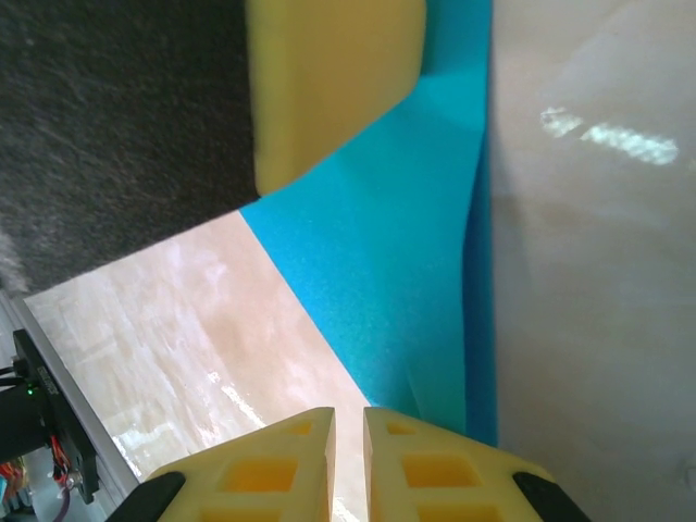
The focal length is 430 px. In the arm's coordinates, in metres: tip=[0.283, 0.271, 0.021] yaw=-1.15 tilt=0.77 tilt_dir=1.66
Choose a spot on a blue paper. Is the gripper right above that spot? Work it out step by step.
Blue paper: pixel (368, 236)
Going straight down, the gripper lands at: (382, 406)
Error right in the image: about -0.003 m
Error up in the image: about 0.041 m
Image right, in the arm's axes = (cos(yaw), sin(yaw)) = (cos(-1.15), sin(-1.15)) = (0.408, -0.913)
Image up, in the arm's axes = (-sin(yaw), cos(yaw)) = (0.913, 0.408)
Move = error right * image right + error up * image up = -0.003 * (0.408, -0.913) + 0.041 * (0.913, 0.408) = (0.036, 0.019) m
New position = tip + move = (0.283, 0.271) + (0.036, 0.019) = (0.319, 0.290) m
Length of the move = sqrt(0.036^2 + 0.019^2) = 0.041 m
Lined up (within 0.02 m)? 0.041 >= 0.02, so no
